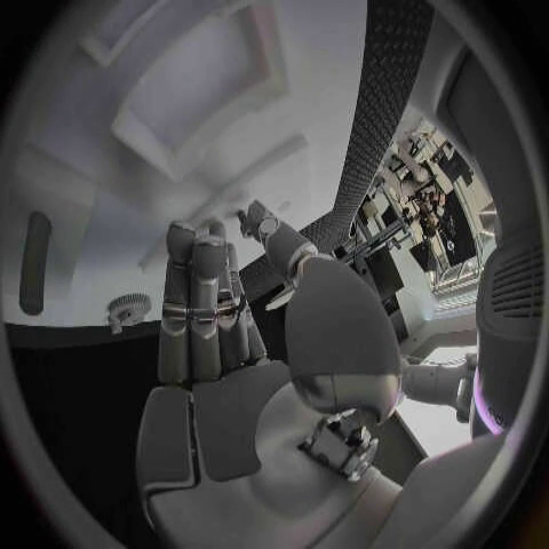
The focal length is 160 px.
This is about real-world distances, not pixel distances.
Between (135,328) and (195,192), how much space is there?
0.33 m

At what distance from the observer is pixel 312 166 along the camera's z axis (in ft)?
0.45

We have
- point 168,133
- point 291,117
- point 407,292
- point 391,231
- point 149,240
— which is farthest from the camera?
point 407,292

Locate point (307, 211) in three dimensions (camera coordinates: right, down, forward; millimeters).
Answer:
(53, -74, 212)

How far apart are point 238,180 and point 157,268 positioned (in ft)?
0.39

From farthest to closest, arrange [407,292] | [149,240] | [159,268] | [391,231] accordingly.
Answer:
[407,292], [391,231], [159,268], [149,240]

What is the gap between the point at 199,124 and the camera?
0.204 ft

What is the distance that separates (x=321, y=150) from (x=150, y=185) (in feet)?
0.46

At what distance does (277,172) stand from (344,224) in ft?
1.13

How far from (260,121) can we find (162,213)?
3.42 inches

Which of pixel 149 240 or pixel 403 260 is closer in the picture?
pixel 149 240

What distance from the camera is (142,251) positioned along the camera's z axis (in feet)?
0.36

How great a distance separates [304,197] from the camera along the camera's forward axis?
17.0cm

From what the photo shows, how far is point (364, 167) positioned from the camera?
0.597ft

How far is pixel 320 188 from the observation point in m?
0.18

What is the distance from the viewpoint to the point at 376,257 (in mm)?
1155

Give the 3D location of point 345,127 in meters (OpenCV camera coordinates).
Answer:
(0.067, -0.106, 0.104)

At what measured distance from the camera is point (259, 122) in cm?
7.8

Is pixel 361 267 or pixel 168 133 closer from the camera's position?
pixel 168 133

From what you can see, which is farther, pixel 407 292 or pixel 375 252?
pixel 407 292

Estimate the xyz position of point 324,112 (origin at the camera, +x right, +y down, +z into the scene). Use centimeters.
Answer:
(4.0, -9.7, 8.6)

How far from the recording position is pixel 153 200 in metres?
0.08

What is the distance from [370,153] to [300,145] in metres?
0.13
